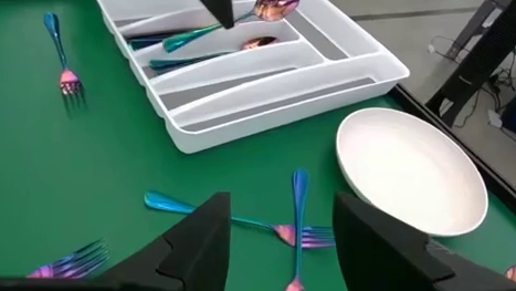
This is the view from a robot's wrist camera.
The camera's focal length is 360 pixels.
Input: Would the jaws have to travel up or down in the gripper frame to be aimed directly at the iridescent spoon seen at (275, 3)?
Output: The gripper should go up.
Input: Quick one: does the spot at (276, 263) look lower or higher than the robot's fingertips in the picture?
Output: The spot at (276, 263) is lower in the picture.
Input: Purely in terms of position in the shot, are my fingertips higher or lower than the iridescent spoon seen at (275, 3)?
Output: In the shot, the fingertips appear lower than the iridescent spoon seen at (275, 3).
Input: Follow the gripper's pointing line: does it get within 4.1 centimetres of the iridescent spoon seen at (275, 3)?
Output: Nope.
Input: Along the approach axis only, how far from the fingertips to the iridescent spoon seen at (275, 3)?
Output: About 39.0 centimetres, forward only.
